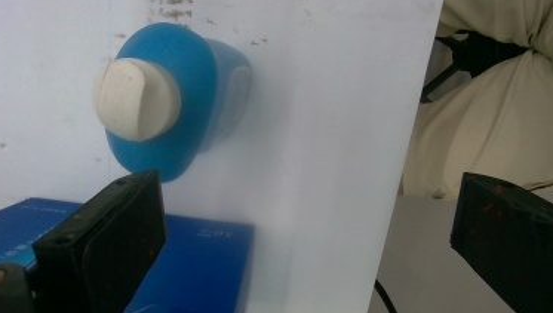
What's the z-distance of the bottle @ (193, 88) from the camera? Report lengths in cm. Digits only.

14.9

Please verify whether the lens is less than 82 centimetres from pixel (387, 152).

Yes.

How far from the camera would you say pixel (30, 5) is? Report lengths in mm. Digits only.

303

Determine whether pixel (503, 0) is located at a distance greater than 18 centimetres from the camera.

Yes.

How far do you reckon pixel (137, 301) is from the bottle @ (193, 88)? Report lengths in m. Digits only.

0.147

